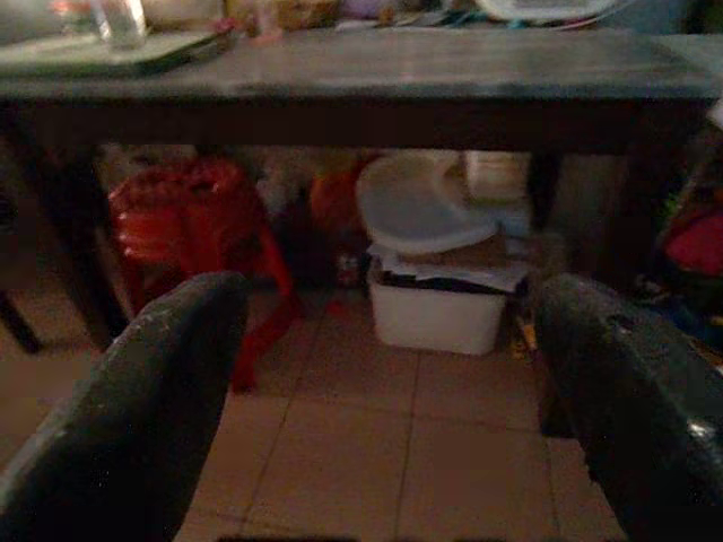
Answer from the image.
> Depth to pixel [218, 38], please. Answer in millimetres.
779 millimetres
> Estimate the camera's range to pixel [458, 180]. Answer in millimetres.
1162 millimetres
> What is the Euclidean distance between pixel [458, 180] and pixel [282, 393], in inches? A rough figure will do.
26 inches
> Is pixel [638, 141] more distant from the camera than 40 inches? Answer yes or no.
no
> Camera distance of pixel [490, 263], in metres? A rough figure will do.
0.95 metres
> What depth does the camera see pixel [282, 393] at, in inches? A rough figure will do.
42 inches
